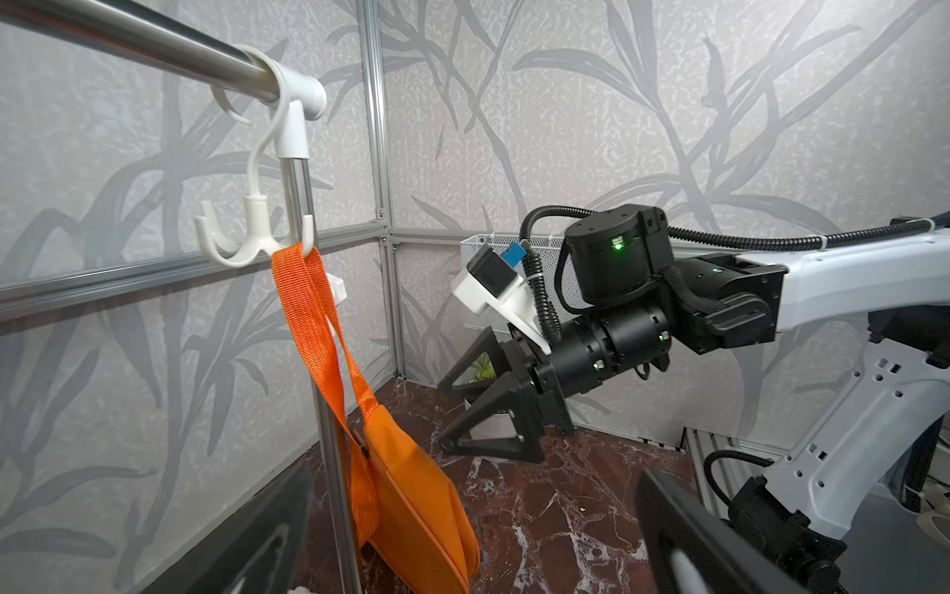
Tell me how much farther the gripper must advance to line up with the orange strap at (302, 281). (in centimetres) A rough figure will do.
15

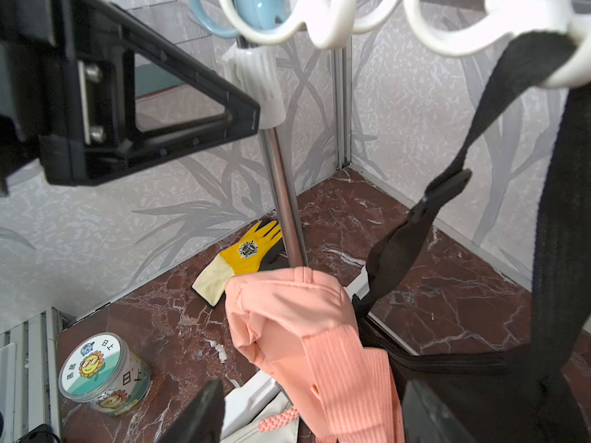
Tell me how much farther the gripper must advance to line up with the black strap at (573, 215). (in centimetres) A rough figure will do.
4

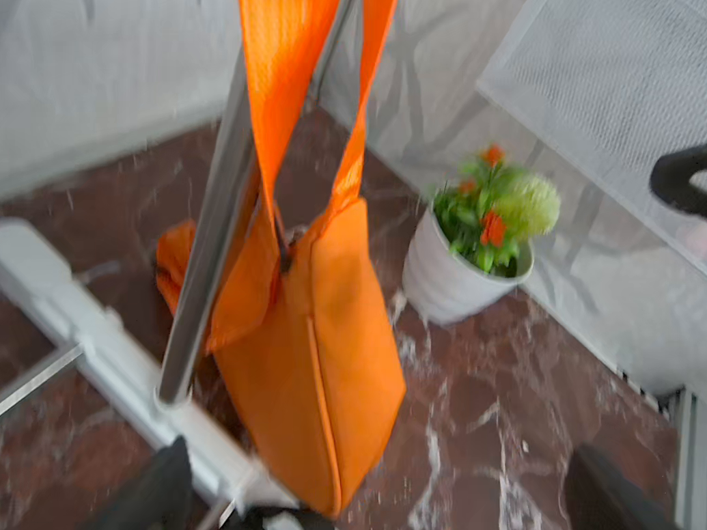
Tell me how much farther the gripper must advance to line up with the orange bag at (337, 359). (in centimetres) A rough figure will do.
12

